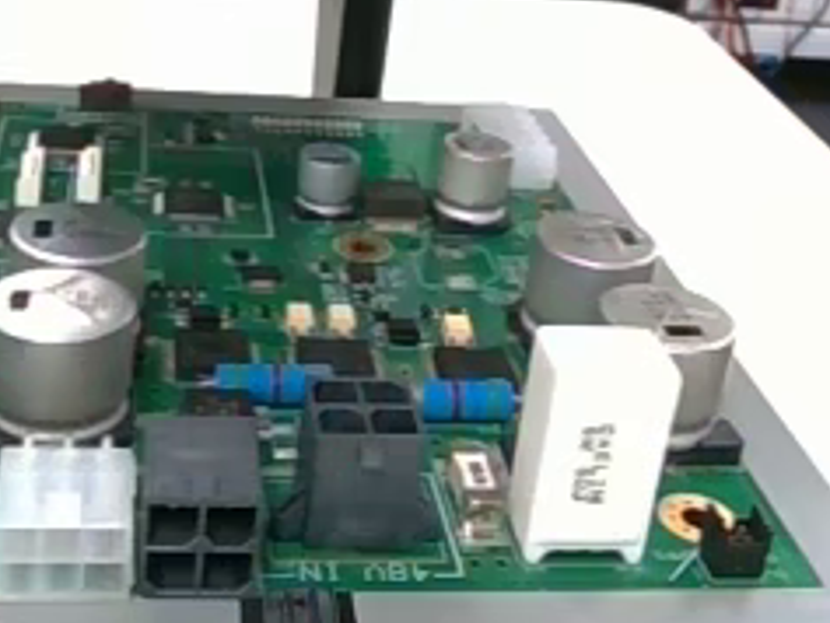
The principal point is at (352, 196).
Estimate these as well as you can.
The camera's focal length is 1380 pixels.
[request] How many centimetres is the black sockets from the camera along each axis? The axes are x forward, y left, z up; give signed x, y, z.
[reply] (14.5, 1.5, -3.6)
